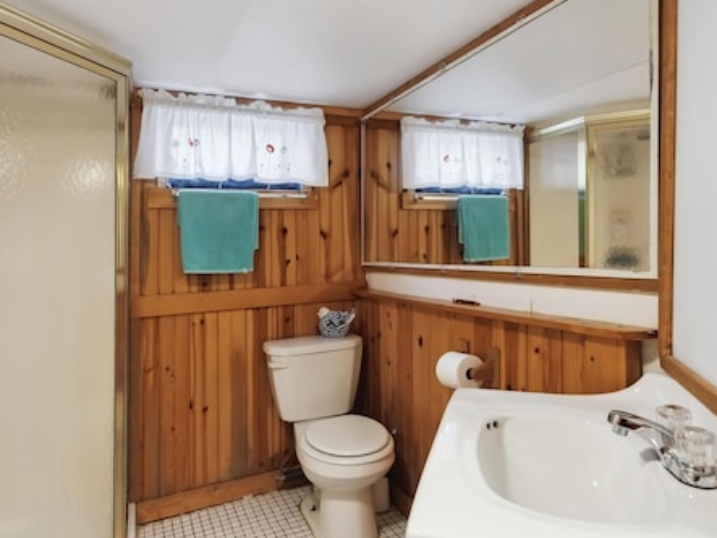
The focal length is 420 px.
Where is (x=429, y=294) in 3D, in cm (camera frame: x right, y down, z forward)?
(31, 11, 187)

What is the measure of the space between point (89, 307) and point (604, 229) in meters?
1.63

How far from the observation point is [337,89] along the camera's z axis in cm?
203

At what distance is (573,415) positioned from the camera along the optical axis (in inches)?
38.6

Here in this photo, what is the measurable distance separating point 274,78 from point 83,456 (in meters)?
1.63

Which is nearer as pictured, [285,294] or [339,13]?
[339,13]

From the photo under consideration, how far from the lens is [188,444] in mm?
1999

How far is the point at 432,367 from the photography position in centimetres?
176

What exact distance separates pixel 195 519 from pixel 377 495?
2.79ft

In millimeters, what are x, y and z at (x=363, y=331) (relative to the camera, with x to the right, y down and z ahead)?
(24, 338, 2280)

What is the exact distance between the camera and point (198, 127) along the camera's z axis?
6.37ft

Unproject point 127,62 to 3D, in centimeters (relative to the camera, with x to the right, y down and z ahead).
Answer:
(-84, -75, 152)

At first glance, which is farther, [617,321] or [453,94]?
[453,94]

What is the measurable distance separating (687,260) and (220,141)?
1.82m

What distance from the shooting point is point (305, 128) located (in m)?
2.14

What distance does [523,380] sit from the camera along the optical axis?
1355 millimetres

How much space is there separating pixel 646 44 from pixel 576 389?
2.99 ft

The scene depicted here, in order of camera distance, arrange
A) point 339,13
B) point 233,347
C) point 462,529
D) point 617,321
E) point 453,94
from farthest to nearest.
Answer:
point 233,347 > point 453,94 > point 339,13 > point 617,321 > point 462,529

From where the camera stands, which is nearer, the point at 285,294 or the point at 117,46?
the point at 117,46

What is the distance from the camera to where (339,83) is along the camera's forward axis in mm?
1945

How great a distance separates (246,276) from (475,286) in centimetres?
112

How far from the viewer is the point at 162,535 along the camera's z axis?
5.95 ft

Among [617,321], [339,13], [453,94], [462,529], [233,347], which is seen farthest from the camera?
[233,347]
